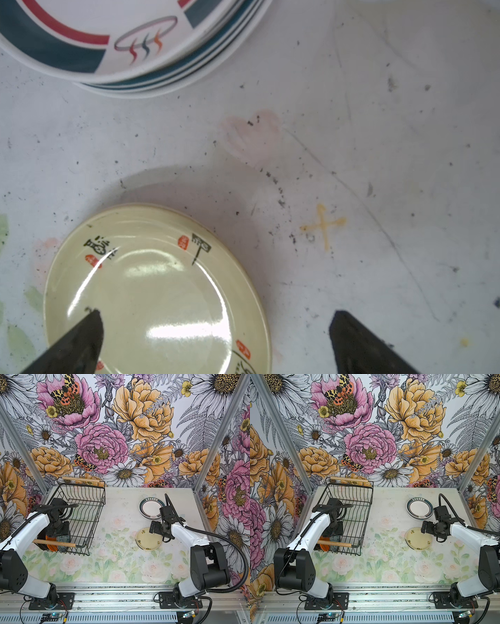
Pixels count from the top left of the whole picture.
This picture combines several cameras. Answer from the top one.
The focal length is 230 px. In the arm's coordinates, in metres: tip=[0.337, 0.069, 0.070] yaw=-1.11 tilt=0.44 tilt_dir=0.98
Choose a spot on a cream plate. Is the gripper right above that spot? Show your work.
Cream plate: pixel (157, 303)
Where the gripper would land: (230, 279)
Gap right in the picture ≈ -0.053 m
Gap up in the picture ≈ -0.027 m
Picture right, in the arm's axes = (cos(yaw), sin(yaw)) = (cos(-1.11), sin(-1.11)) = (0.445, -0.896)
Picture up, in the arm's axes = (-sin(yaw), cos(yaw)) = (0.896, 0.445)
Move = gap right * picture right + gap up * picture up = -0.053 * (0.445, -0.896) + (-0.027) * (0.896, 0.445) = (-0.048, 0.035) m
Target = tip + move = (0.337, 0.069) + (-0.048, 0.035) = (0.289, 0.104) m
Length of the move = sqrt((-0.048)^2 + 0.035^2) = 0.059 m
Lined up (within 0.02 m)? 0.059 >= 0.02, so no
